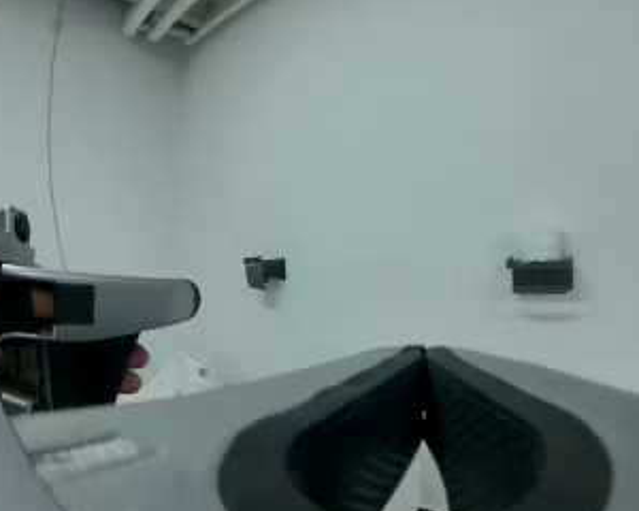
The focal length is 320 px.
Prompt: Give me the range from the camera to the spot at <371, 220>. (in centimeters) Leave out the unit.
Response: 112.7

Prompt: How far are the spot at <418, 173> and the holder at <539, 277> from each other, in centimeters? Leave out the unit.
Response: 49.9

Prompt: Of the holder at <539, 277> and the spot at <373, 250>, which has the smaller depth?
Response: holder at <539, 277>

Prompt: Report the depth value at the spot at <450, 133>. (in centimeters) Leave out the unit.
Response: 88.6

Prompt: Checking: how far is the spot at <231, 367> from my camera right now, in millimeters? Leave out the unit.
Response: 1875

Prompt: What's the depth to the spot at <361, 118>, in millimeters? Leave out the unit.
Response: 1127

